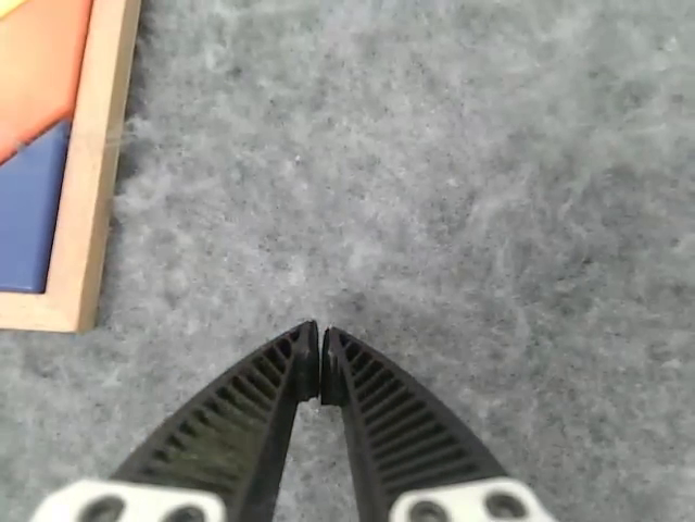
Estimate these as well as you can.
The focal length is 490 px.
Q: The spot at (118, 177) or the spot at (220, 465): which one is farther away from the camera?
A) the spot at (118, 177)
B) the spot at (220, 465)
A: A)
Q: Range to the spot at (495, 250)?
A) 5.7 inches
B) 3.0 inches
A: A)
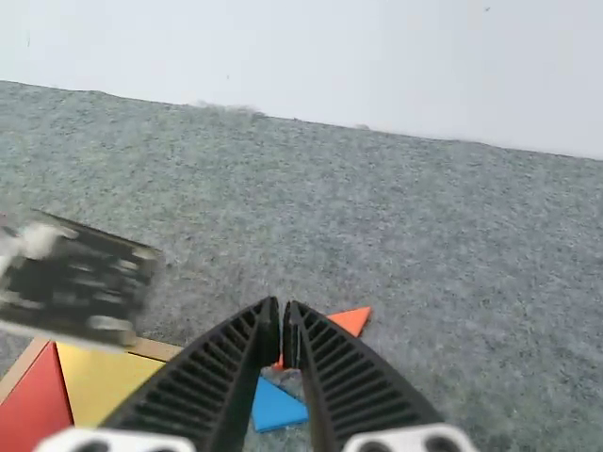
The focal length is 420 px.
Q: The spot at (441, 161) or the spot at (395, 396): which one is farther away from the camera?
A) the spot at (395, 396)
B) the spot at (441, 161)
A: B)
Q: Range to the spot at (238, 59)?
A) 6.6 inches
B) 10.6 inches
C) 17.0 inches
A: C)
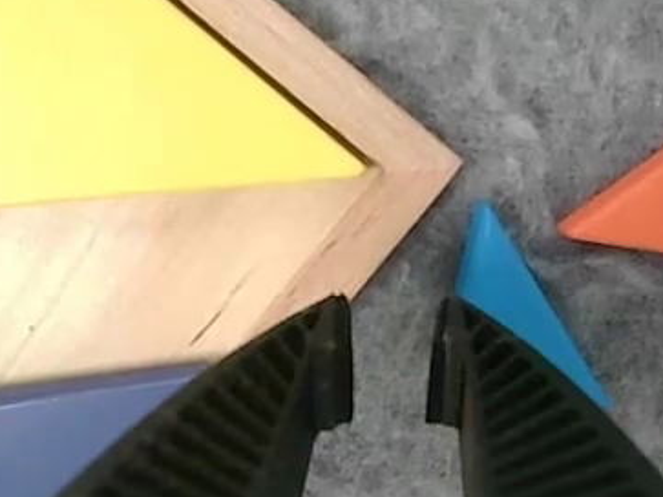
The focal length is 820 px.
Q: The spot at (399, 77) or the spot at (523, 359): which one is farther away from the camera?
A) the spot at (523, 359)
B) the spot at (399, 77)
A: B)
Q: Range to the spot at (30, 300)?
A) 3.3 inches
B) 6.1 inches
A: B)
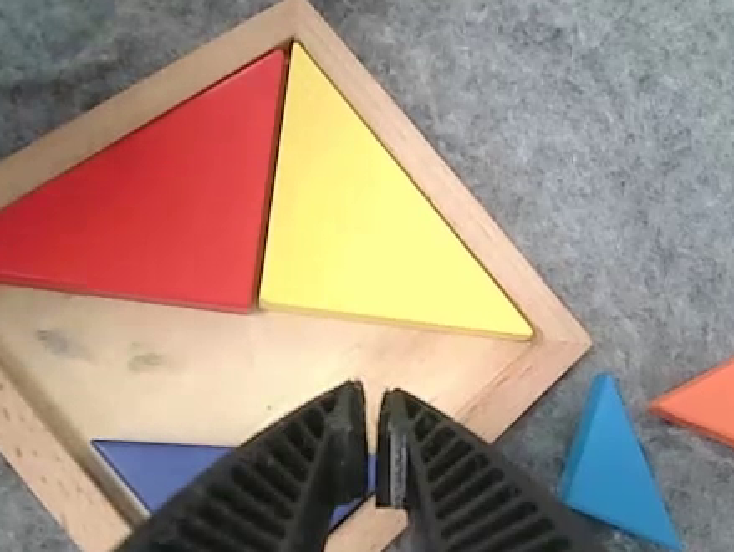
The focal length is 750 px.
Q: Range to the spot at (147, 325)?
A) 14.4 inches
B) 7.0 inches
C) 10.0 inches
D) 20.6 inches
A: B)
